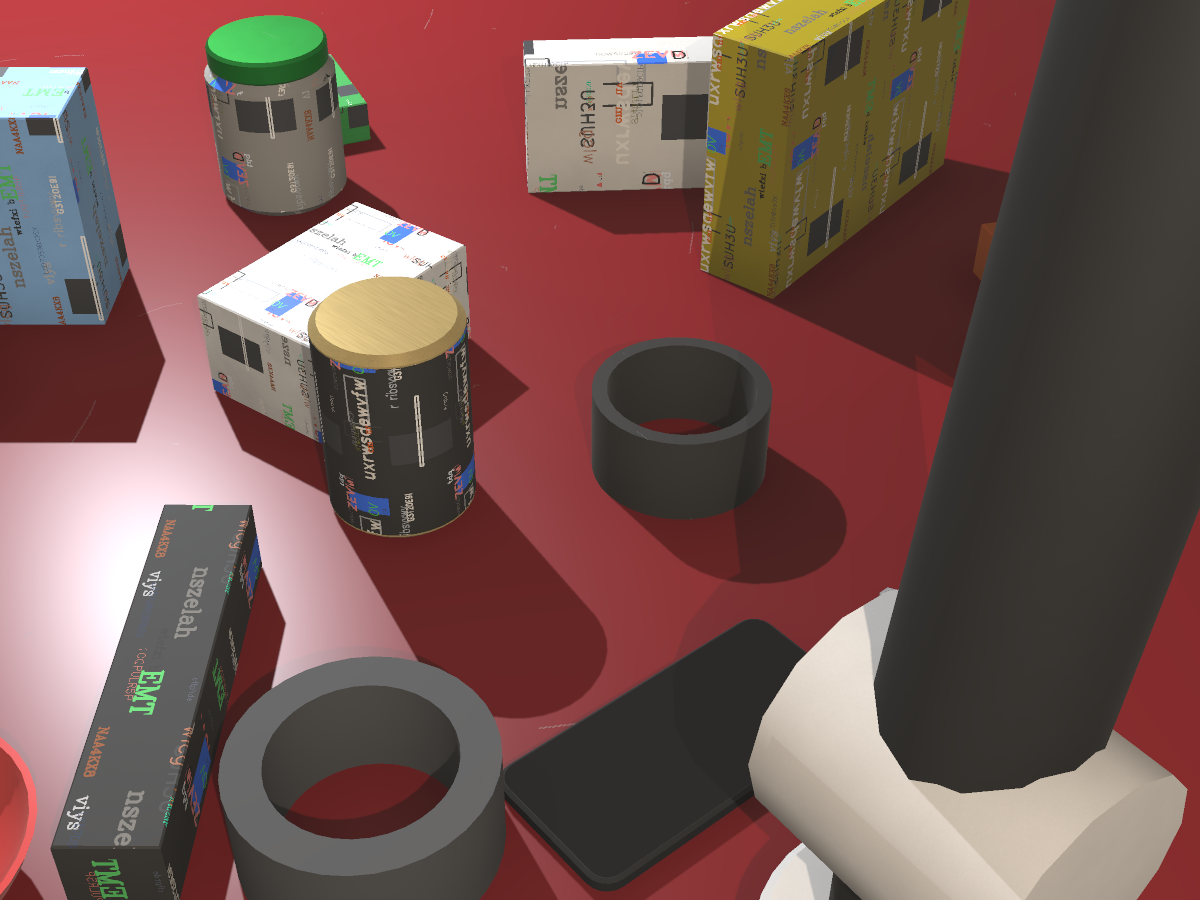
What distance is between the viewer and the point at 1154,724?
68.4 cm

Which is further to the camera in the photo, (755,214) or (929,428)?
(755,214)

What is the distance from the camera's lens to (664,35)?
124.1 cm

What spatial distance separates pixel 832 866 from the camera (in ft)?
1.650

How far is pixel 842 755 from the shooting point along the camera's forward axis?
0.483 m

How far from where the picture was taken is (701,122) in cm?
102.0

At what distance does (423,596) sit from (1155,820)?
369mm

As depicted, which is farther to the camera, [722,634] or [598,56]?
[598,56]

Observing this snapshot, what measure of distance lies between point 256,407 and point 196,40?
0.496 meters

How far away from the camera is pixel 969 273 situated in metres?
0.969

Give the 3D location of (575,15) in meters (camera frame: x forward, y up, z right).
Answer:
(1.270, 0.351, -0.020)

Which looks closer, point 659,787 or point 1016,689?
point 1016,689

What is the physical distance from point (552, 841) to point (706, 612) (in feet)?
0.501

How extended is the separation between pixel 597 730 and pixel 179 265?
0.461 metres

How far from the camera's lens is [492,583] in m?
0.751

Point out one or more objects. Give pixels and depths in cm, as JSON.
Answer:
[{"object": "jar", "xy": [275, 114], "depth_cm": 96.8}, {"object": "box", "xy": [821, 127], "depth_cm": 90.7}]

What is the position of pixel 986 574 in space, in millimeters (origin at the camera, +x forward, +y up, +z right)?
(420, -33, 103)

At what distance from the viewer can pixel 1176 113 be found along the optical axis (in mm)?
340
